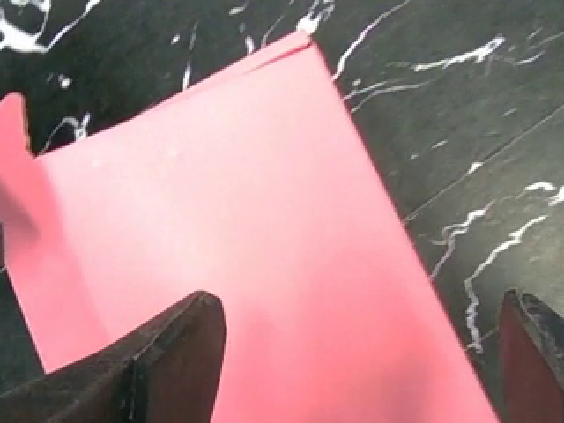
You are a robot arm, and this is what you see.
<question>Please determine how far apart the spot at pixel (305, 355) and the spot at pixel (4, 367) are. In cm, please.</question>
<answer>10.9</answer>
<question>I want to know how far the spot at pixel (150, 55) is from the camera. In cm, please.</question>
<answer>25.4</answer>
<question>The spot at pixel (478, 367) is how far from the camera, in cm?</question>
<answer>21.5</answer>
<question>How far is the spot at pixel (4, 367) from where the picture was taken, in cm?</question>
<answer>25.5</answer>
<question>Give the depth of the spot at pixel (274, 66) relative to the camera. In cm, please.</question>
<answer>21.6</answer>
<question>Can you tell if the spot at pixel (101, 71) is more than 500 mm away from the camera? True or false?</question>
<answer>False.</answer>
